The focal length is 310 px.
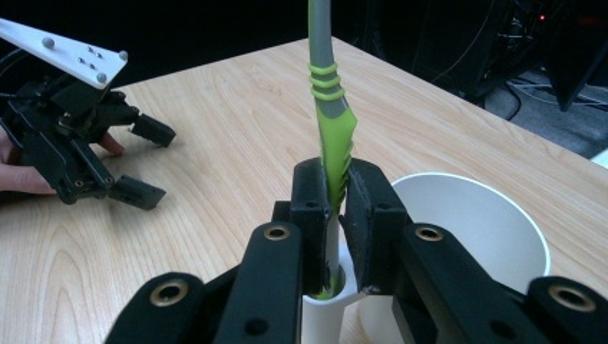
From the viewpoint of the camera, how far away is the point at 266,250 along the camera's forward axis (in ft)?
0.215

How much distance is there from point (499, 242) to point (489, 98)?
172.3 cm

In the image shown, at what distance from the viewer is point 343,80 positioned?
0.467 m

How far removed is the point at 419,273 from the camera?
0.062m

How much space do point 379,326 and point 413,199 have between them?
7.5cm

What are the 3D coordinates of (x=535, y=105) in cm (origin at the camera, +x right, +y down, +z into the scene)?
(116.3, -33.3, 155.0)

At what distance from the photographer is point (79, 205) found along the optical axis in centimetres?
29.1

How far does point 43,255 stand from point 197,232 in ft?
0.402

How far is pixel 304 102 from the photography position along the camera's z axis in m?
0.423

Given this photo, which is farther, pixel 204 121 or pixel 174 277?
pixel 204 121

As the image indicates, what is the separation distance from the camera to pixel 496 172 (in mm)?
313

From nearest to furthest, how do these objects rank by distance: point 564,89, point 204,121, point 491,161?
point 491,161, point 204,121, point 564,89

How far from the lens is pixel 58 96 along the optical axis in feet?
0.754

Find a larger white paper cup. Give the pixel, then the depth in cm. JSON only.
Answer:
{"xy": [502, 215], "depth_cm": 16.0}

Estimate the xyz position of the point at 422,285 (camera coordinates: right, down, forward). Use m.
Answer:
(0.023, 0.022, 0.060)

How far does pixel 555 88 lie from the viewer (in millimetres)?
1395

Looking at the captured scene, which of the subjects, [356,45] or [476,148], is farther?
[356,45]

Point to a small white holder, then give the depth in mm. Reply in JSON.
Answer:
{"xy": [323, 313], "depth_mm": 105}

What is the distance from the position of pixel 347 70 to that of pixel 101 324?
437 mm
